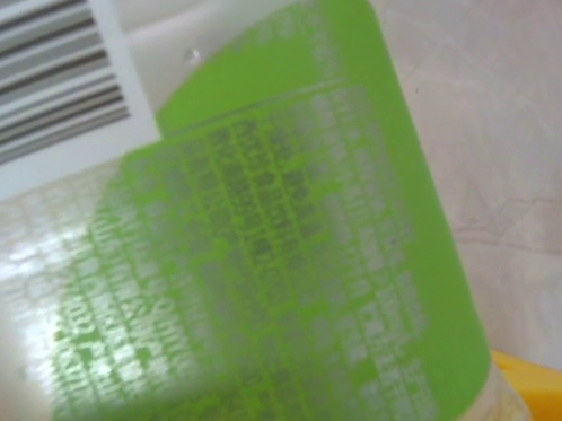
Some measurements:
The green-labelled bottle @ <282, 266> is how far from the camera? It's about 4.3 cm away.
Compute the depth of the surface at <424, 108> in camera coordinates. Close to 9.1 cm.
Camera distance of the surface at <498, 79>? It's roughly 8.9 cm from the lens.
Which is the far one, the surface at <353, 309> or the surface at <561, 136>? I think the surface at <561, 136>.
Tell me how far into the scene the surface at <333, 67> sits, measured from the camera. Its depth is about 4.3 cm.
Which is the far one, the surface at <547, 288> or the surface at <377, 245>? The farther one is the surface at <547, 288>.
